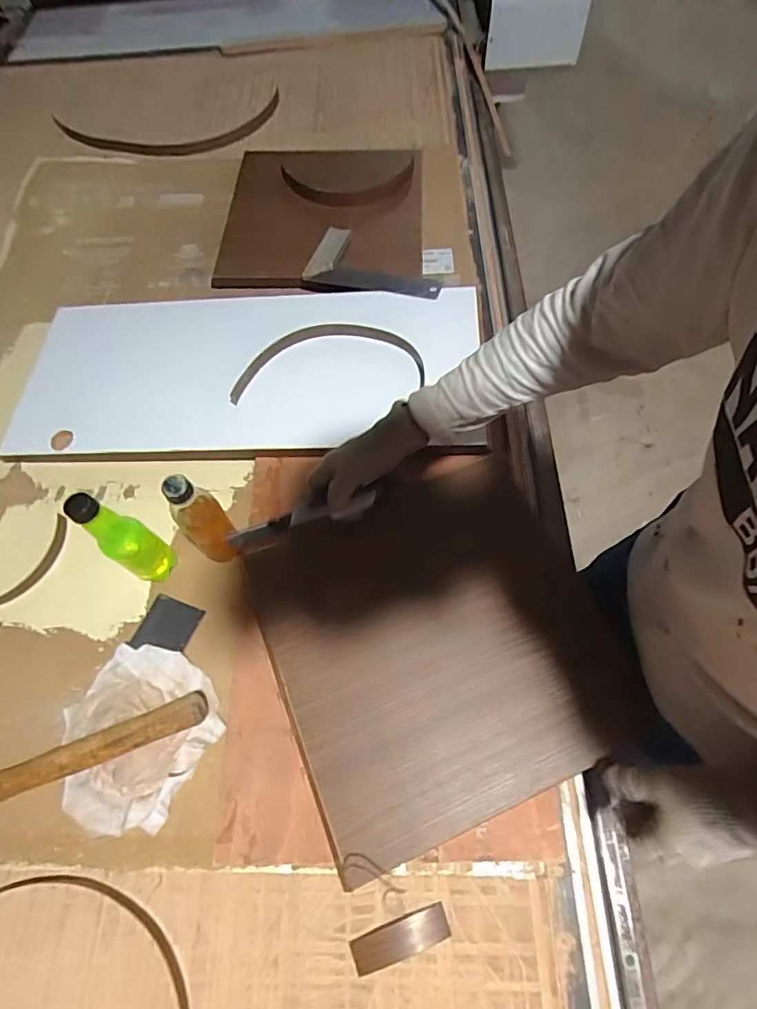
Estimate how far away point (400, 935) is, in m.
0.514
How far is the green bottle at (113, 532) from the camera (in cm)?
61.7
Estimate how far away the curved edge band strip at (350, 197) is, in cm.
98.3
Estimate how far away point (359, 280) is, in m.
0.879
